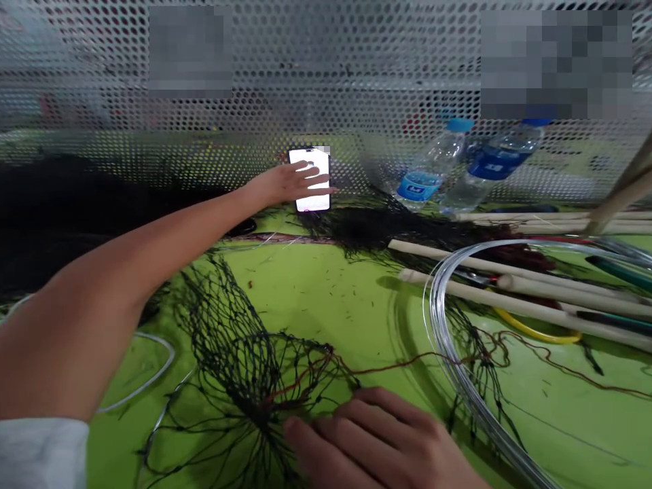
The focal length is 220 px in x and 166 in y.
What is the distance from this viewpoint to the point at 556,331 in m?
0.319

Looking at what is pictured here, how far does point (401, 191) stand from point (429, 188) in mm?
46

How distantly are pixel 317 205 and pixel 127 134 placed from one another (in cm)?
151.4

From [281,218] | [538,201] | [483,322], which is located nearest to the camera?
[483,322]

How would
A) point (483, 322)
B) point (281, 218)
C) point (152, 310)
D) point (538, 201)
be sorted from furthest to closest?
point (538, 201) → point (281, 218) → point (483, 322) → point (152, 310)

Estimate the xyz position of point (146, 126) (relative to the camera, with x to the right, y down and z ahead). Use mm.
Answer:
(-982, -858, 1081)

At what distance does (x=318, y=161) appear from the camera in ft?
1.295

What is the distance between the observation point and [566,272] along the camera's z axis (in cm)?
40.2

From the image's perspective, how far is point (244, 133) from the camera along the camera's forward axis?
1171mm

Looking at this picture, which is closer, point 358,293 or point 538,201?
point 358,293

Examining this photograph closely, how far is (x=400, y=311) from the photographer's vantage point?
31.2cm

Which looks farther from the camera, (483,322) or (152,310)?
(483,322)

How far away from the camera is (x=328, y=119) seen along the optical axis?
112.3 centimetres

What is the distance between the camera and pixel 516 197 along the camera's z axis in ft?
1.877

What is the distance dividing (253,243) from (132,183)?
1974mm

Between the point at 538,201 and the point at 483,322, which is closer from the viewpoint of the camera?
the point at 483,322

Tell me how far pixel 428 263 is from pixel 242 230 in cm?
34.9

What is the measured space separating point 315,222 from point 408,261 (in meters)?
0.196

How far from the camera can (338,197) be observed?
1.714ft

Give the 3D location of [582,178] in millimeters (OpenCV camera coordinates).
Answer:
(659, -229, 638)

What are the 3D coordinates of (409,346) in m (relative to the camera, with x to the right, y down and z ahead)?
(0.099, 0.165, 0.276)

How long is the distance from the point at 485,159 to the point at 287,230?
14.67 inches

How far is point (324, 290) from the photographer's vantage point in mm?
326
